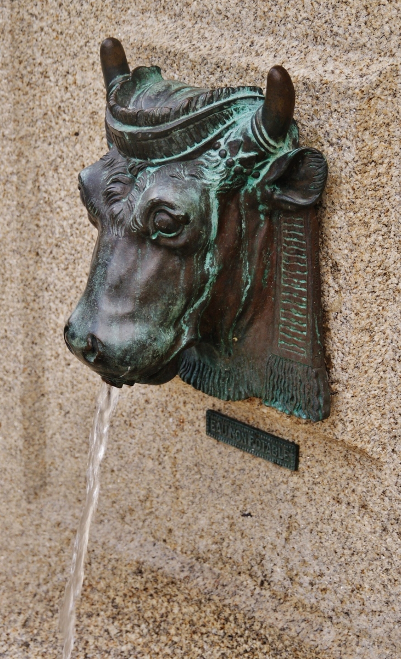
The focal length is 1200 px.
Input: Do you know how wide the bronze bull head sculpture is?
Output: 21.5 cm
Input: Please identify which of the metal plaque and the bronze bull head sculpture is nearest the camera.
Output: the bronze bull head sculpture
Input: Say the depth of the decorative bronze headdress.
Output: 108.4 cm
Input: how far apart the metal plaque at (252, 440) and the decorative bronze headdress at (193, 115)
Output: 40.6 cm
